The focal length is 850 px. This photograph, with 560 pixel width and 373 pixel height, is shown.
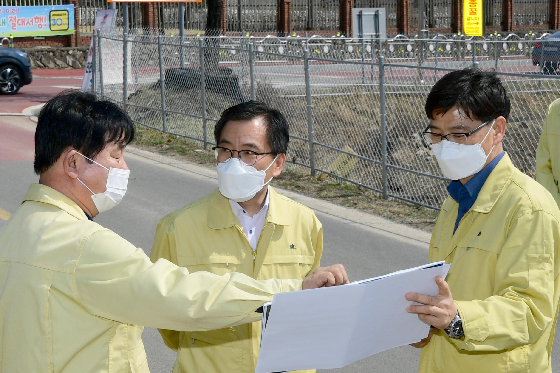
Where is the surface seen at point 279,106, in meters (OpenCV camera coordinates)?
(0.00, -1.38, 14.61)

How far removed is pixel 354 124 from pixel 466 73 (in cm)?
1379

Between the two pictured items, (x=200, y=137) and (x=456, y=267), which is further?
(x=200, y=137)

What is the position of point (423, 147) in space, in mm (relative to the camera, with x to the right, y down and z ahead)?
(2479, -670, 14551)

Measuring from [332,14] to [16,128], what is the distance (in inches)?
1127

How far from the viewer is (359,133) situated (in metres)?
15.7

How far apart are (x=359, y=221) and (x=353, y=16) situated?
67.8ft

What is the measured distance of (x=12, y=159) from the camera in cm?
1300

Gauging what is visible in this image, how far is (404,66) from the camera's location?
9721 millimetres

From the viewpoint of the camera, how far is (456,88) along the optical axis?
2626 mm

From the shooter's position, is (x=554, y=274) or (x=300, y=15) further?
(x=300, y=15)

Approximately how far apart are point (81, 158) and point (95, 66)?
16.3 m

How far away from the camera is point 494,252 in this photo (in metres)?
2.49

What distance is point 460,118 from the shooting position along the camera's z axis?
8.71ft

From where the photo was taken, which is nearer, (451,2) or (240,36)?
(240,36)

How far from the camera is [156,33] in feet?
115

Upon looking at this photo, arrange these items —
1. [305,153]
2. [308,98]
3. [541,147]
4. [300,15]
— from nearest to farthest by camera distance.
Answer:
[541,147] → [308,98] → [305,153] → [300,15]

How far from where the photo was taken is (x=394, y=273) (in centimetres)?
210

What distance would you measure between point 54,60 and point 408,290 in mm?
33520

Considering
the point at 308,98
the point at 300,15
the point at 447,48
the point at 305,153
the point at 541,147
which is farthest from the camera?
the point at 300,15

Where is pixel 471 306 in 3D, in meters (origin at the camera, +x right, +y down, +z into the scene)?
(0.53, 0.33, 2.32)

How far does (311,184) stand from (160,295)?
931 cm

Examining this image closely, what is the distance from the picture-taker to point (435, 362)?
2.63 metres
